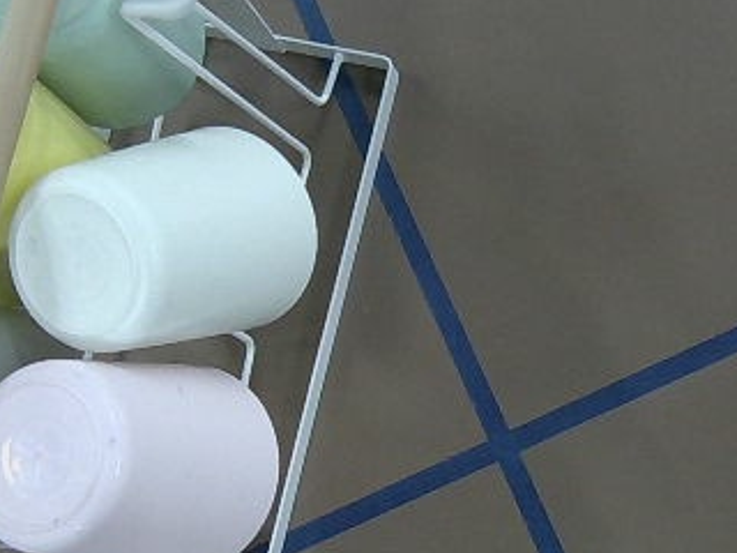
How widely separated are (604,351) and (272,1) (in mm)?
224

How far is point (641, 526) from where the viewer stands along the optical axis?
0.426 metres

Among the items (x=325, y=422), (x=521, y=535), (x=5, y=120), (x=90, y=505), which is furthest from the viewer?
(x=325, y=422)

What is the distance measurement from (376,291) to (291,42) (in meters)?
0.121

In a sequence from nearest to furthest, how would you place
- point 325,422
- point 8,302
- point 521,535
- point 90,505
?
point 90,505 → point 8,302 → point 521,535 → point 325,422

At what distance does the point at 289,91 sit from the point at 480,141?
0.092 m

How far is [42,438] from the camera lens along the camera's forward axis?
0.317 m

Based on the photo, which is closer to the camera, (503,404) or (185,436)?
(185,436)

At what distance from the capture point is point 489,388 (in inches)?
17.82

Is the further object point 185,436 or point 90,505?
point 185,436

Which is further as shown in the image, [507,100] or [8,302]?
[507,100]

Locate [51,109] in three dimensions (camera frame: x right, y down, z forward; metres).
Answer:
(-0.104, -0.054, 0.368)

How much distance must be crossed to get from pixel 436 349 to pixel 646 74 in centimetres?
14.9

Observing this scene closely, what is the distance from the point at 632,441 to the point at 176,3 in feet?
0.799

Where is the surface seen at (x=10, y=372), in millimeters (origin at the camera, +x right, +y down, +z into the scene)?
(-113, 31, 349)

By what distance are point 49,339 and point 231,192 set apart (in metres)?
0.083

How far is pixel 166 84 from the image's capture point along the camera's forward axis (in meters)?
0.396

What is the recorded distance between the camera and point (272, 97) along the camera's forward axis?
0.501 metres

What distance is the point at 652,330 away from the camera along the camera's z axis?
1.445ft

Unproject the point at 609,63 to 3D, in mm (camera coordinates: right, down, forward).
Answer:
(105, -93, 467)

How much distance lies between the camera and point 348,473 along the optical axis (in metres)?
0.460

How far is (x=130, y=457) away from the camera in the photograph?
31.4 centimetres

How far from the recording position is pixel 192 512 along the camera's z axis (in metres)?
0.341
